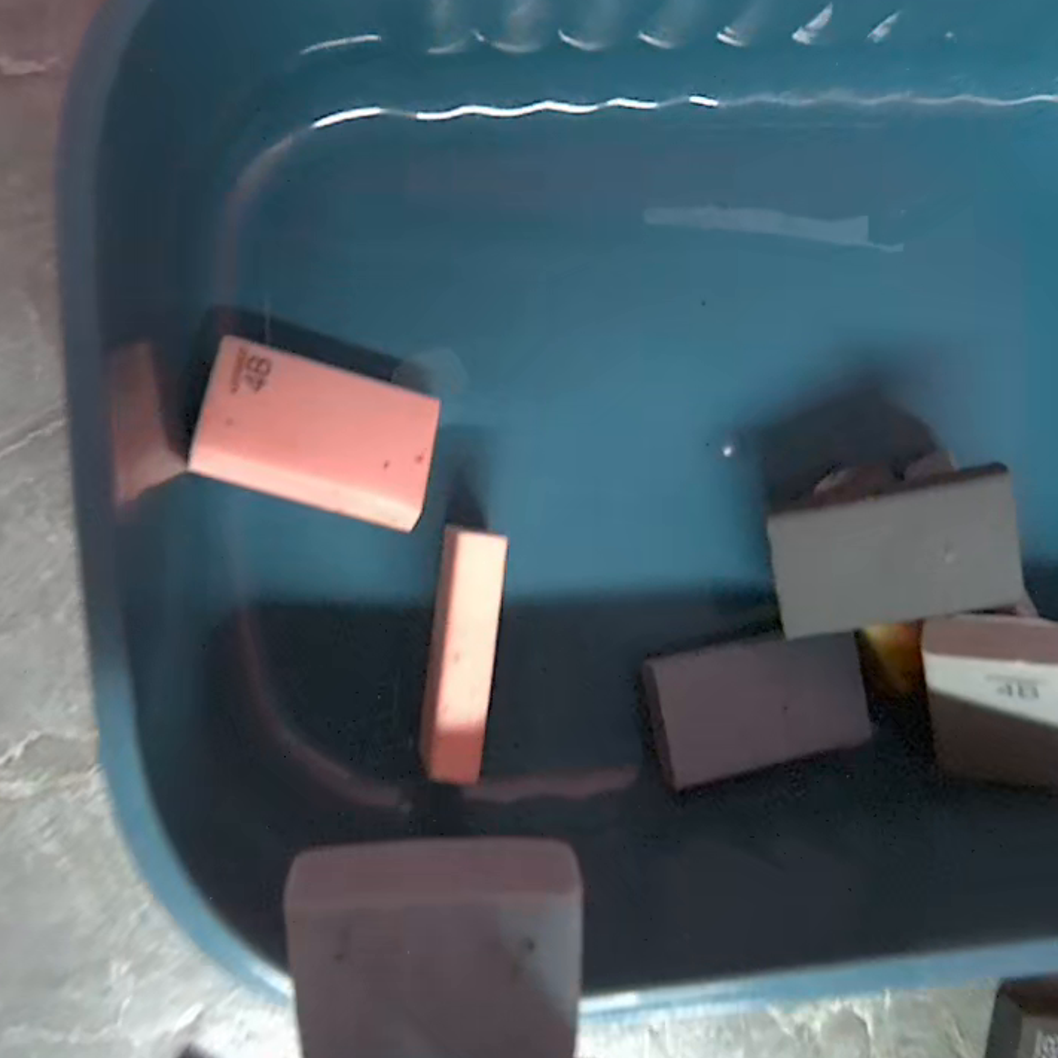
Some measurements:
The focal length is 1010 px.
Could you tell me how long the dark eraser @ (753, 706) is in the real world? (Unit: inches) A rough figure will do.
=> The overall length of the dark eraser @ (753, 706) works out to 2 in.
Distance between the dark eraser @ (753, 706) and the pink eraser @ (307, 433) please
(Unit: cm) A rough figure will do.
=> Measured in 3D, the distance from the dark eraser @ (753, 706) to the pink eraser @ (307, 433) is 11 cm.
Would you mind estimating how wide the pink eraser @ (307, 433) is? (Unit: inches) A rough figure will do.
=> Side to side, the width of the pink eraser @ (307, 433) is about 1 in.
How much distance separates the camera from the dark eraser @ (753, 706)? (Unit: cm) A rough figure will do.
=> From the viewpoint of this photo, the dark eraser @ (753, 706) is 21 cm away.
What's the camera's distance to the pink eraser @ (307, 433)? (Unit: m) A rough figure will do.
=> The pink eraser @ (307, 433) has a depth from the camera of 0.19 m.
